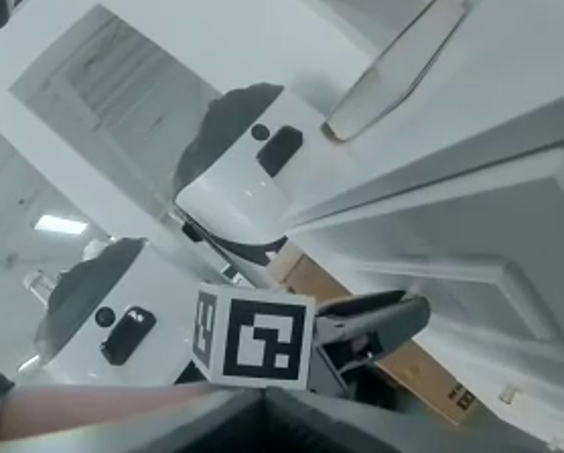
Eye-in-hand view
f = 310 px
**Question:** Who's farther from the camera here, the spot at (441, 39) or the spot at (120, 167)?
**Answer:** spot at (120, 167)

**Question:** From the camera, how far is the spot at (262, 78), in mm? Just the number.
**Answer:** 1226

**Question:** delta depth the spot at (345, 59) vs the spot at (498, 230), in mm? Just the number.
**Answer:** 741

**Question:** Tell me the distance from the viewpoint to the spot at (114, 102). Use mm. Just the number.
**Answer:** 2601

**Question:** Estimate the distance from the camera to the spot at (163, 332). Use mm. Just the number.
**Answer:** 748

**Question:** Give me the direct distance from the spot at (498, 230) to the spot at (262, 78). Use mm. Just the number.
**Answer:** 1270

